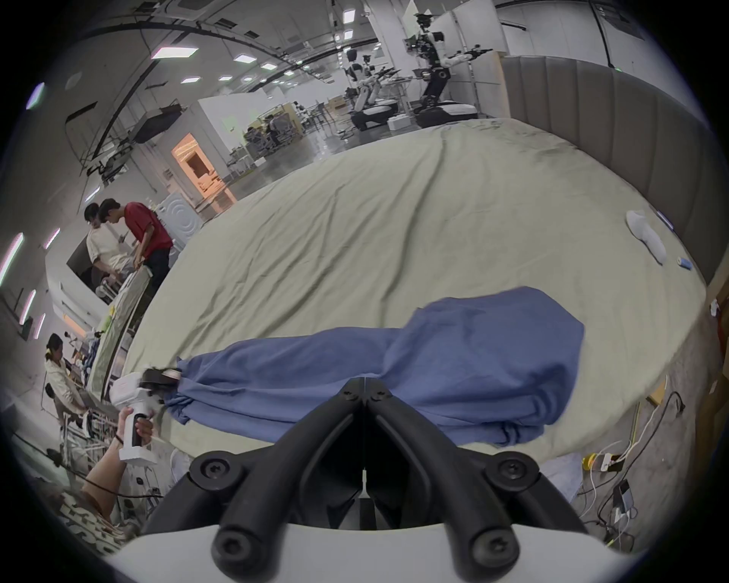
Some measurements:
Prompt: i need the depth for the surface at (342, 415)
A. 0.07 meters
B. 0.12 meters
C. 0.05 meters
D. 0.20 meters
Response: A

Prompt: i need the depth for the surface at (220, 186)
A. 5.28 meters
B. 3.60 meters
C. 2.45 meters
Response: A

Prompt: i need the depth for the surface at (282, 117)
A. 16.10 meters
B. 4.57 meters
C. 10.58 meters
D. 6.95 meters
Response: B

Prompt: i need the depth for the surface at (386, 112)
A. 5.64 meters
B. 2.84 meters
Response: B

